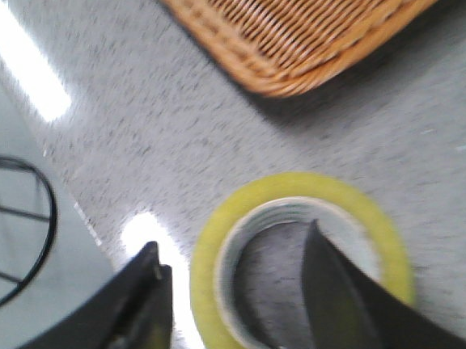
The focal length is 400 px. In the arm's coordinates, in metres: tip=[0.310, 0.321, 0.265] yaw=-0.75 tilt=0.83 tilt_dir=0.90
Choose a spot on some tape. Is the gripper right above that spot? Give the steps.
Tape: at (266, 189)
Spot straight below the gripper: (258, 313)
Offset right in the image ≈ 0.010 m
Offset up in the image ≈ 0.058 m
Image right, in the arm's axes = (cos(yaw), sin(yaw)) = (cos(-0.75), sin(-0.75)) = (0.732, -0.682)
Image up, in the arm's axes = (-sin(yaw), cos(yaw)) = (0.682, 0.732)
Move = offset right × image right + offset up × image up = 0.010 × (0.732, -0.682) + 0.058 × (0.682, 0.732) = (0.047, 0.036) m
Goal = tip + move = (0.310, 0.321) + (0.047, 0.036) = (0.357, 0.357) m
Distance to move = √(0.047² + 0.036²) = 0.059 m
Lined up (within 0.02 m)? 0.059 ≥ 0.02, so no
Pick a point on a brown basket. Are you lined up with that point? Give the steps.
Brown basket: at (284, 31)
Spot straight below the gripper: (258, 313)
Offset right in the image ≈ 0.031 m
Offset up in the image ≈ 0.196 m
Image right, in the arm's axes = (cos(yaw), sin(yaw)) = (cos(-0.75), sin(-0.75)) = (0.732, -0.682)
Image up, in the arm's axes = (-sin(yaw), cos(yaw)) = (0.682, 0.732)
Move = offset right × image right + offset up × image up = 0.031 × (0.732, -0.682) + 0.196 × (0.682, 0.732) = (0.156, 0.122) m
Goal = tip + move = (0.310, 0.321) + (0.156, 0.122) = (0.466, 0.443) m
Distance to move = √(0.156² + 0.122²) = 0.198 m
Lined up (within 0.02 m)? 0.198 ≥ 0.02, so no
